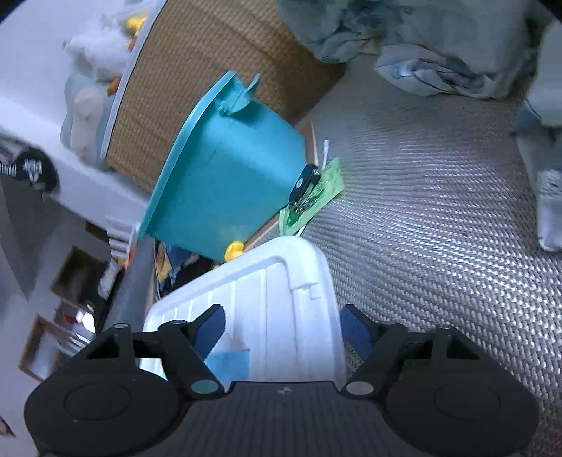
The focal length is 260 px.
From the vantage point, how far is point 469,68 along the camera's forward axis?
11.4 centimetres

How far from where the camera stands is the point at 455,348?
71 millimetres

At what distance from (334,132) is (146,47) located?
0.506 metres

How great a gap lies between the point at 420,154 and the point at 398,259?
0.084 metres

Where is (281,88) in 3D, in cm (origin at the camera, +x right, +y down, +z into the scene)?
(0.0, -33.4, 47.0)

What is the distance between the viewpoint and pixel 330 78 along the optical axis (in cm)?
42.0

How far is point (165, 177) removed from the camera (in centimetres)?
26.8

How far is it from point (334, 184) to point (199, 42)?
1.568 ft

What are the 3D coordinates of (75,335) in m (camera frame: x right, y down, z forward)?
(-3.017, 1.259, 2.796)

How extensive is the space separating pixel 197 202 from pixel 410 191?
0.249m

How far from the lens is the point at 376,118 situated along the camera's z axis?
23.5cm

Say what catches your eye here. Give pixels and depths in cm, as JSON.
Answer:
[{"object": "car key", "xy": [304, 185], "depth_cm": 27.4}, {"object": "green card", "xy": [313, 202], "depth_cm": 26.3}]

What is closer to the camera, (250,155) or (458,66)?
(458,66)

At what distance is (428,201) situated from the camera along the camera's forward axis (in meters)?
0.144

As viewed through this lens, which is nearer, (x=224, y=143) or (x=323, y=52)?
(x=224, y=143)

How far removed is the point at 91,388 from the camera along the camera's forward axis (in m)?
0.045

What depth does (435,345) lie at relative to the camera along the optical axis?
2.76 inches

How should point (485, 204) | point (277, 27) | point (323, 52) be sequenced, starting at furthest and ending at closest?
point (277, 27) > point (323, 52) > point (485, 204)
